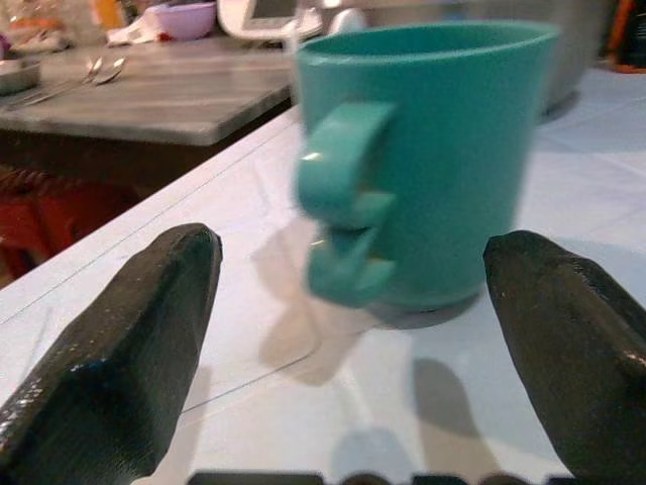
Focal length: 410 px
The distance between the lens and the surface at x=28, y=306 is 185 millimetres.
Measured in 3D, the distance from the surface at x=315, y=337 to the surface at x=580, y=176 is 195 millimetres.
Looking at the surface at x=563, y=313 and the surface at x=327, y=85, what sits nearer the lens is the surface at x=563, y=313.
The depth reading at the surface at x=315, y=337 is 154 millimetres.
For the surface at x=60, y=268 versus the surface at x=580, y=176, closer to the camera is the surface at x=60, y=268.
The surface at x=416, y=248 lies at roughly 127 millimetres from the camera.
